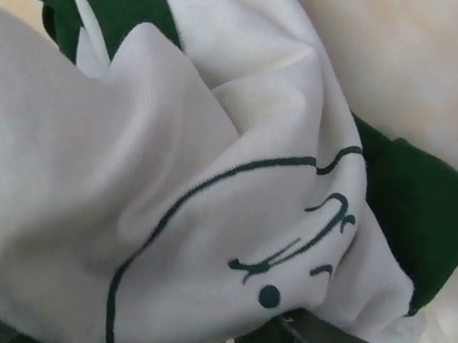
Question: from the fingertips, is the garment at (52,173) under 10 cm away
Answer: yes

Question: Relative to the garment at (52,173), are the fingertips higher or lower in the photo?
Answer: lower

